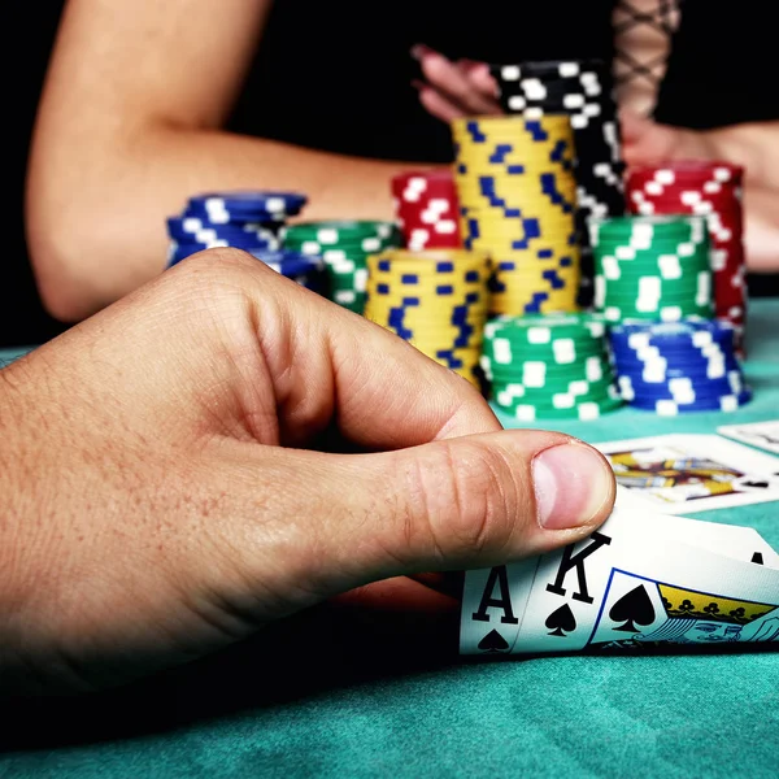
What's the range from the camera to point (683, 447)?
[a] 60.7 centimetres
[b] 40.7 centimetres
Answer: [b] 40.7 centimetres
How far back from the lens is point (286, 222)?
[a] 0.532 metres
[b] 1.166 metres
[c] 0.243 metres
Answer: [a] 0.532 metres
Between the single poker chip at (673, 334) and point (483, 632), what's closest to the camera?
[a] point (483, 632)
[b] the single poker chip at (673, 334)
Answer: [a] point (483, 632)
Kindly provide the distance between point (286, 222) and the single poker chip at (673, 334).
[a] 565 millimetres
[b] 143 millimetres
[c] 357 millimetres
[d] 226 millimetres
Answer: [b] 143 millimetres
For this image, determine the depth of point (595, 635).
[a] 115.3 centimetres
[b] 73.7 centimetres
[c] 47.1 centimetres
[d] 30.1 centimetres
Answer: [d] 30.1 centimetres
